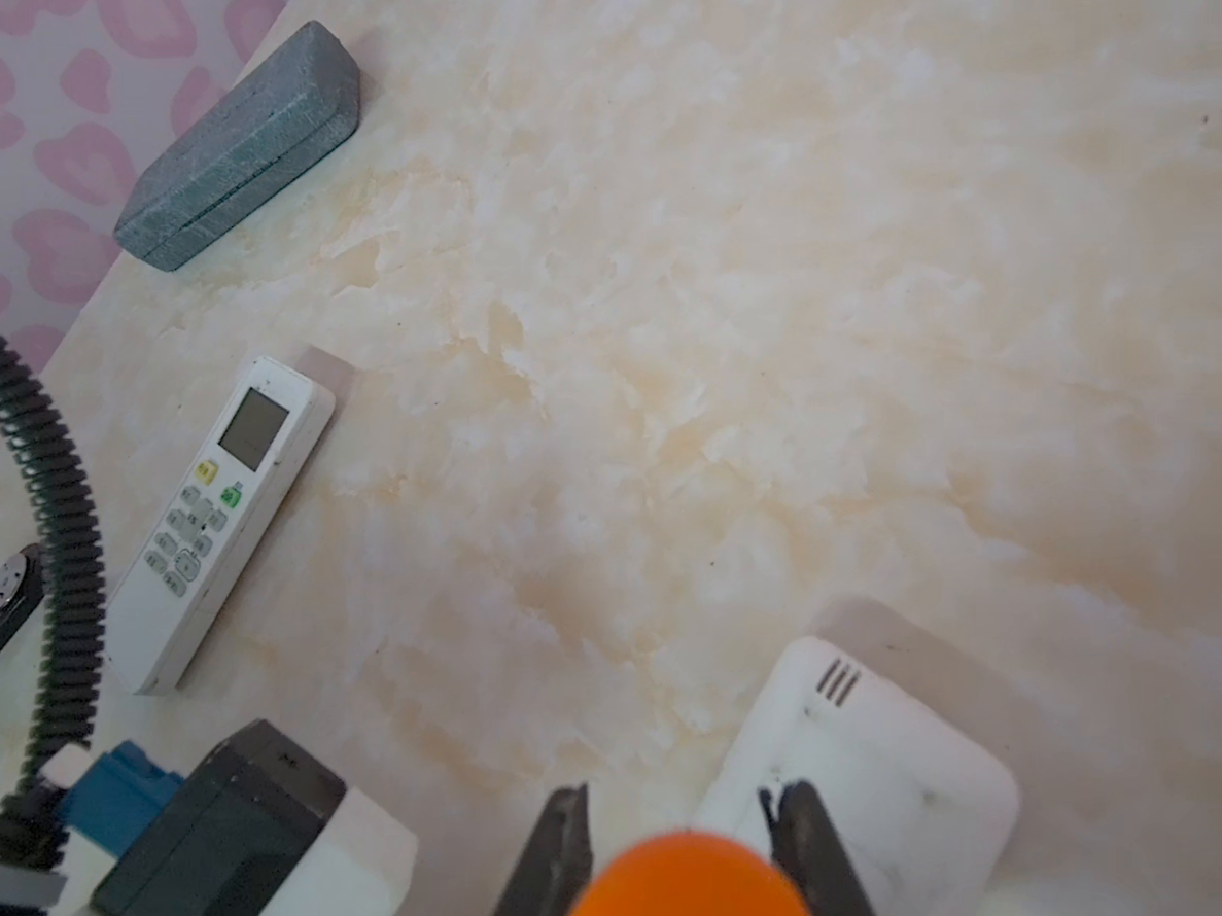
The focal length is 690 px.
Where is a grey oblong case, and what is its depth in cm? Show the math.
Location: (244, 145)
Edge pixels: (131, 254), (352, 57)
Apparent size = √((352 − 131)² + (254 − 57)²) = 296 px
True size ≈ 16.9 cm
Depth = focal length × true size / apparent size = 690 × 16.9 / 296 = 39.4 cm
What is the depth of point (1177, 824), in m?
0.132
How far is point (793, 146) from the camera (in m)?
0.239
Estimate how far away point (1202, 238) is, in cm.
16.9
